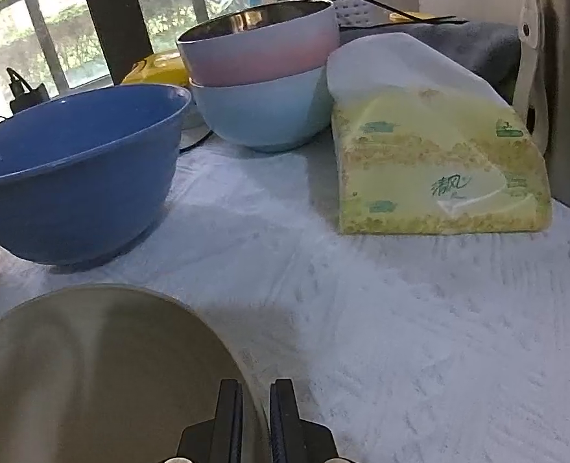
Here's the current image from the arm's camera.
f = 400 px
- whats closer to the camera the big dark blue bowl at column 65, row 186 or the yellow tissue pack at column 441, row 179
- the big dark blue bowl
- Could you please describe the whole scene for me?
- Several bowls and a yellow-green packet of tissues sit on a table covered with a pale cloth. A window lets in daylight at the upper left, and some grey fabric lies behind the packet. The dark tips of a gripper reach in at the bottom, by the rim of a greyish-beige round container.
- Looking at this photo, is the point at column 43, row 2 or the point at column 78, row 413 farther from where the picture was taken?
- the point at column 43, row 2
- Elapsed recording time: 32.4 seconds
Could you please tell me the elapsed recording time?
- The elapsed recording time is 32.4 seconds.
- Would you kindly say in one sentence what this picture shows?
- It shows a gripper's view of a cloth-covered table holding bowls and a soft packet of tissues near a window.
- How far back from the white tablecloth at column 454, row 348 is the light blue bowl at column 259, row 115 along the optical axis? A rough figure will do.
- about 11 centimeters
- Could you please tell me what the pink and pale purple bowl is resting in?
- It is resting in a light blue bowl.
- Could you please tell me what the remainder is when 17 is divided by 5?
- The remainder is 2.
